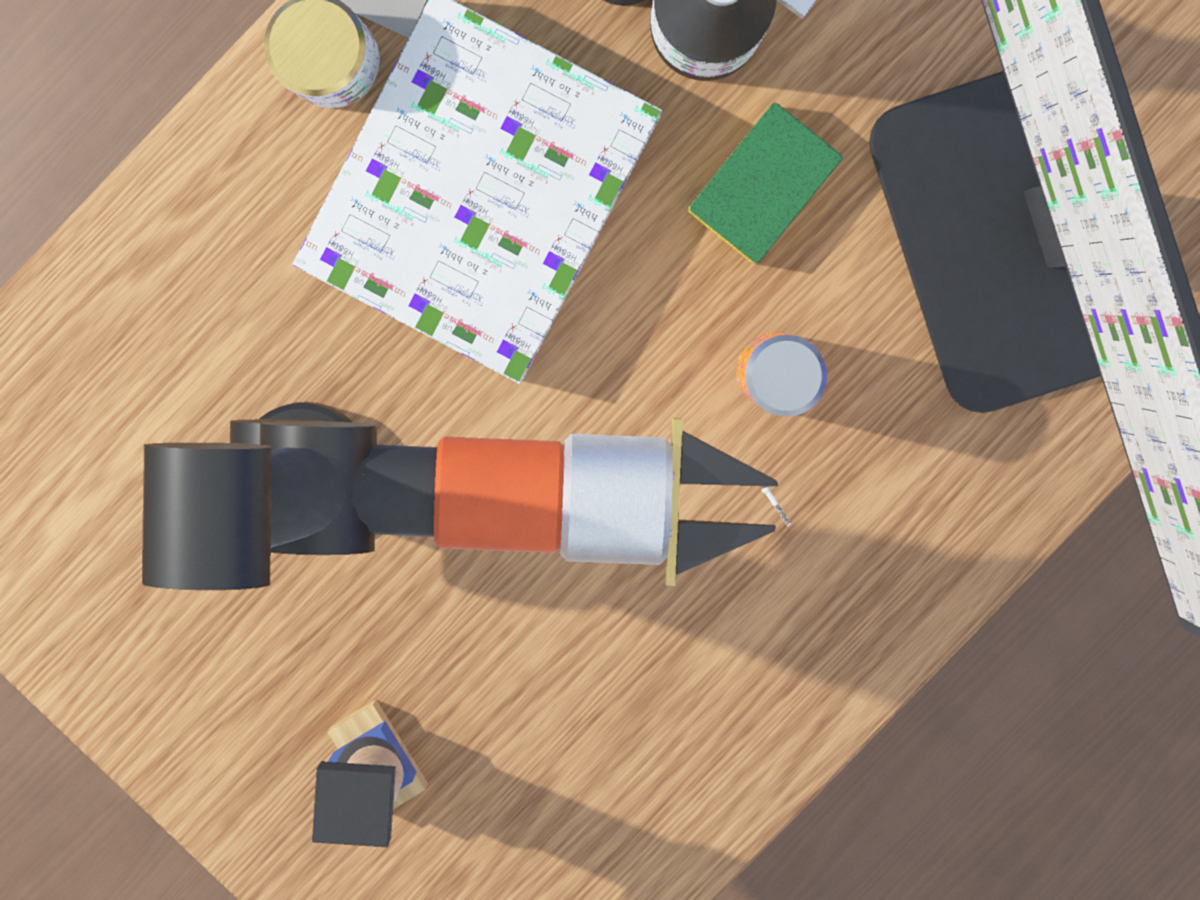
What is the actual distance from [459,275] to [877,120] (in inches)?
12.11

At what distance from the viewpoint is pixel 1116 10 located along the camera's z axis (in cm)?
199.5

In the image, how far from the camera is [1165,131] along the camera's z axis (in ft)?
6.560

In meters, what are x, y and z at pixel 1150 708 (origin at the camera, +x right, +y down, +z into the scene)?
(0.512, 0.241, 2.707)

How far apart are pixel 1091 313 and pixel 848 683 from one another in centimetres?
34.9

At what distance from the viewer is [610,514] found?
167.9 centimetres

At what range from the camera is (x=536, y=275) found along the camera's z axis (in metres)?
1.943

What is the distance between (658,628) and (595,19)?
42.2cm

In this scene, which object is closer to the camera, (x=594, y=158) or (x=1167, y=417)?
(x=1167, y=417)

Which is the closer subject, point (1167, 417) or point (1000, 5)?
point (1167, 417)

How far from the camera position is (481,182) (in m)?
1.940

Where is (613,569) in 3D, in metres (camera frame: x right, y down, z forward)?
(0.009, 0.083, 2.016)

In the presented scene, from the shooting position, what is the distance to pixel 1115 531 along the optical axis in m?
2.699

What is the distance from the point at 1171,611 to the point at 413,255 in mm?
1042

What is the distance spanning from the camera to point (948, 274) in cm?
199.5

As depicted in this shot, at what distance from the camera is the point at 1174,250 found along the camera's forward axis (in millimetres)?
1523

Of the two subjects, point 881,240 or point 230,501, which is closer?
point 230,501
